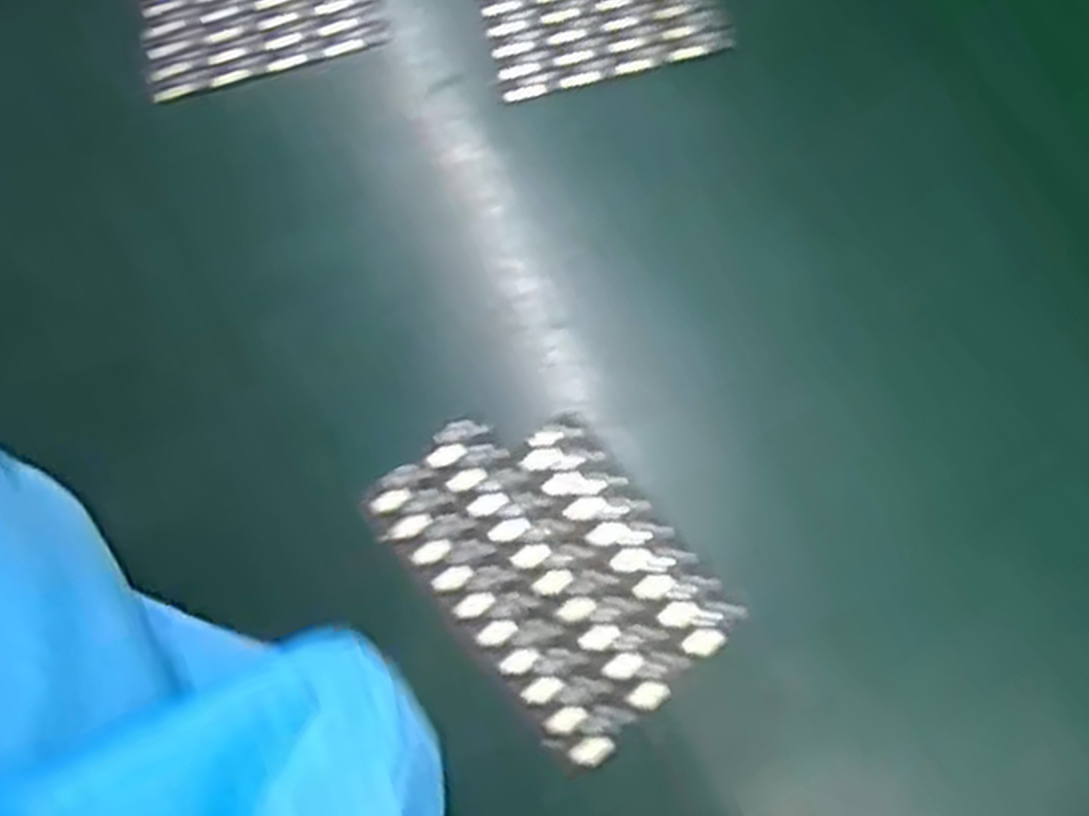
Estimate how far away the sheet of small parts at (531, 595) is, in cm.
33.4
